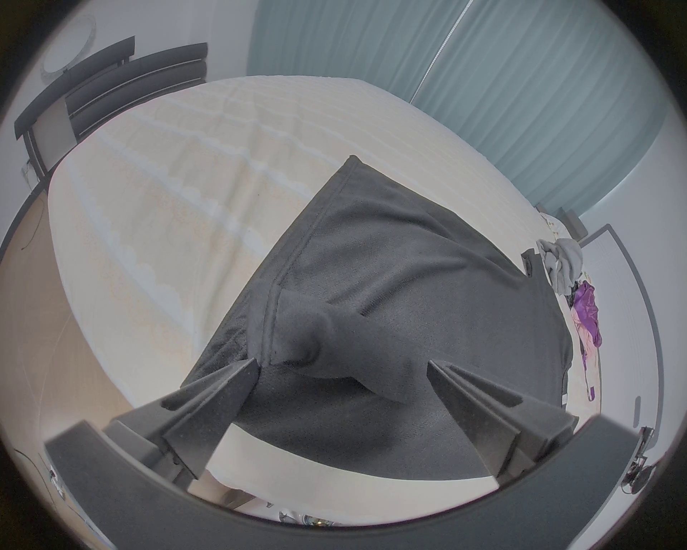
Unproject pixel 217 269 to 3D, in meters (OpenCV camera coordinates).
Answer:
(-0.088, -0.004, 0.115)

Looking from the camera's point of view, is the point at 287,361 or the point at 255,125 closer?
the point at 287,361

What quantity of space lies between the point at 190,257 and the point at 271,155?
5.89 inches

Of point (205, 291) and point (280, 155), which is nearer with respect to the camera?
point (205, 291)

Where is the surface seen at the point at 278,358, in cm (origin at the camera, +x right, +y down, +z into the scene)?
(-3.5, 4.5, 9.3)

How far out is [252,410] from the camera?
80 millimetres

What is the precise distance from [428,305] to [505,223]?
1.358 feet

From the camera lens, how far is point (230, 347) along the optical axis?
0.10m

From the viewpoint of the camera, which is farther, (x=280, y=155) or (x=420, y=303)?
(x=280, y=155)

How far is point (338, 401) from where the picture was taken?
0.10 meters

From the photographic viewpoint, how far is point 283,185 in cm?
17.0

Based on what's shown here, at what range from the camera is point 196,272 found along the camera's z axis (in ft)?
0.36

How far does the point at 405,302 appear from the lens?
0.489 ft

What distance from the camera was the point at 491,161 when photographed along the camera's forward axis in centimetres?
97.8

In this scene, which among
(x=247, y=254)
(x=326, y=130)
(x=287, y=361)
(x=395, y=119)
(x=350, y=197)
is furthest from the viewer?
(x=395, y=119)

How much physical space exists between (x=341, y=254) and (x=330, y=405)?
0.11 meters

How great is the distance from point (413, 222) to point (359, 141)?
0.19 meters

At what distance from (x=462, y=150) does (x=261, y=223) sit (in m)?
0.82

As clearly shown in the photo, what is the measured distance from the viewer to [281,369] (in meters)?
0.09

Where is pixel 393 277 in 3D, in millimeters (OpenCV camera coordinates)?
(43, 2, 155)

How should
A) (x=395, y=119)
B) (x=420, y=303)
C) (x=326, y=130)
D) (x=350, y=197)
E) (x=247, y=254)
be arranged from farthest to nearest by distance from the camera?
(x=395, y=119), (x=326, y=130), (x=350, y=197), (x=420, y=303), (x=247, y=254)

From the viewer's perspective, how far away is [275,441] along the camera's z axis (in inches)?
2.95

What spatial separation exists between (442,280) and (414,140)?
0.40 m
